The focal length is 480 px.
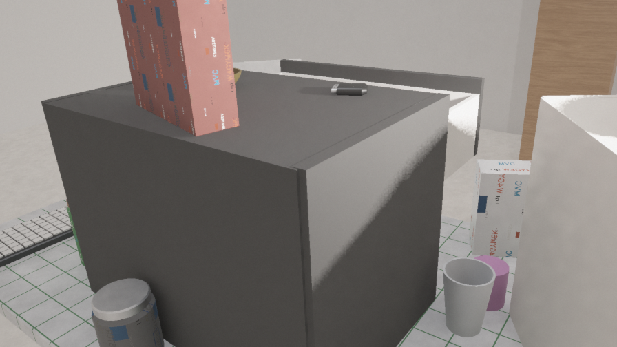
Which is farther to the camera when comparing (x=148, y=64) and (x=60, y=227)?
(x=60, y=227)

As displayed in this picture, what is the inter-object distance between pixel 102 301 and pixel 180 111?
28.4 cm

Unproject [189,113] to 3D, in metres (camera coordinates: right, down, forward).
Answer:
(-0.127, -0.064, 0.515)

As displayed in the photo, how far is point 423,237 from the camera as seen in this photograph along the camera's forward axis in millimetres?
671

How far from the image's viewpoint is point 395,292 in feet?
2.07

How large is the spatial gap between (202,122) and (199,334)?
0.29 metres

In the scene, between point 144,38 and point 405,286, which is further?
point 405,286

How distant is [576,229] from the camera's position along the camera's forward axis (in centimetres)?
49.5

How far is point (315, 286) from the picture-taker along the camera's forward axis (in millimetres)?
469

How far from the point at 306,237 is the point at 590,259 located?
10.91 inches

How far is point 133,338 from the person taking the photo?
0.63 metres

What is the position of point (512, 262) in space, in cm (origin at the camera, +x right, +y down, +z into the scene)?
(36.2, 15.8, 85.1)

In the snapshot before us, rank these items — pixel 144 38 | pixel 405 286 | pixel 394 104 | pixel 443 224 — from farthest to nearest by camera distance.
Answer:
pixel 443 224 → pixel 405 286 → pixel 394 104 → pixel 144 38

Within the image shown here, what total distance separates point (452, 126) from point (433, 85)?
0.460ft

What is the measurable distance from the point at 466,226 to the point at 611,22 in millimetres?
2098

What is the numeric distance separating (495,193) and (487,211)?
0.04 metres

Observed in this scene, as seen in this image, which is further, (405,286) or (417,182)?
(405,286)

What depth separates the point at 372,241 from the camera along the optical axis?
21.51 inches

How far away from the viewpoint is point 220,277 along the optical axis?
556mm

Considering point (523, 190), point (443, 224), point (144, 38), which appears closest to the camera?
point (144, 38)

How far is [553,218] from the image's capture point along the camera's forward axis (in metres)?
0.56

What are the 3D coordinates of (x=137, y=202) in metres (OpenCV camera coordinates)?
(-0.221, 0.038, 0.620)

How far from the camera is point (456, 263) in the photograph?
702mm
